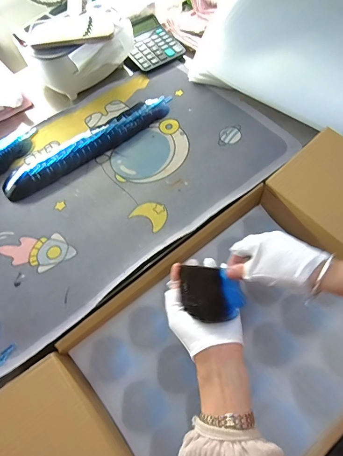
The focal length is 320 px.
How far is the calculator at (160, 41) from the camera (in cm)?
73.2
